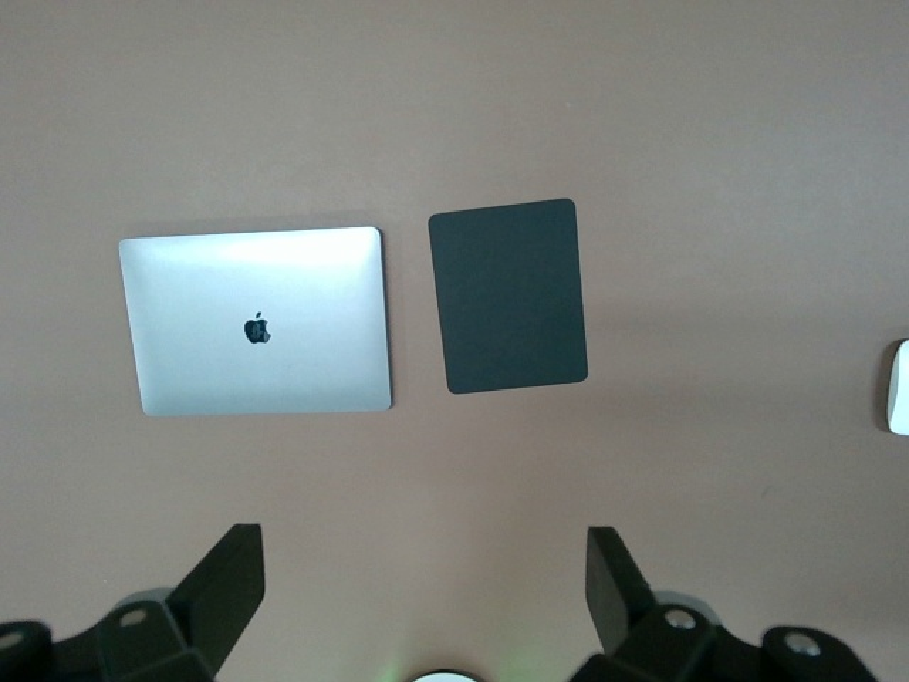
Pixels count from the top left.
Check whether the width of the silver laptop is under 500 mm. Yes or no? -> yes
Depth reading at the silver laptop in millimetres? -> 638 mm
real length of the silver laptop in millimetres? -> 307 mm
